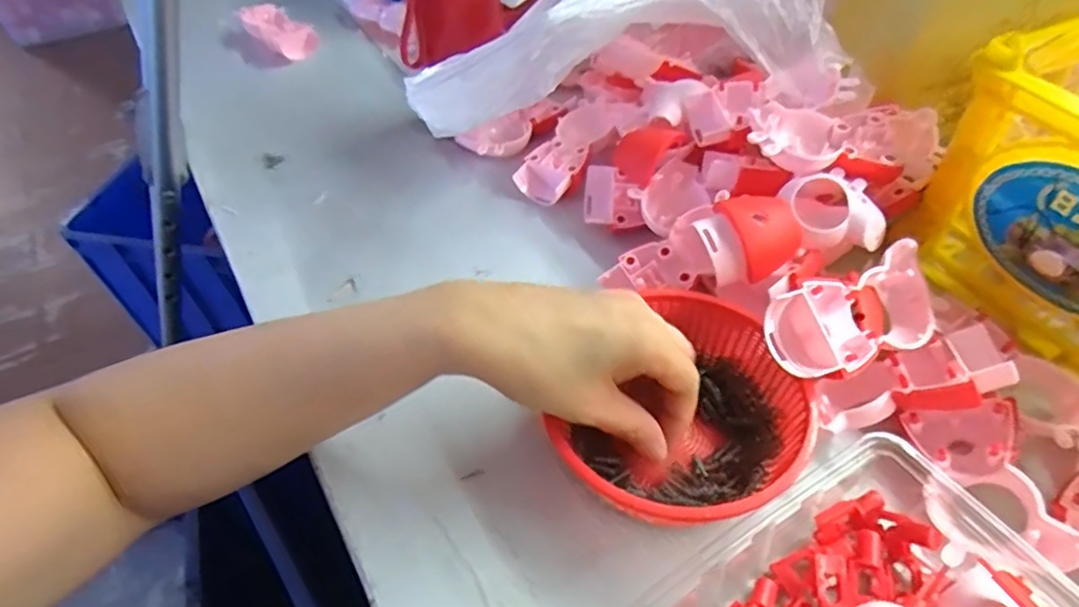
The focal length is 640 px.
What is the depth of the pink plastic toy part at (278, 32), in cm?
70.6
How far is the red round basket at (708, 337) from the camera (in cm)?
34.1
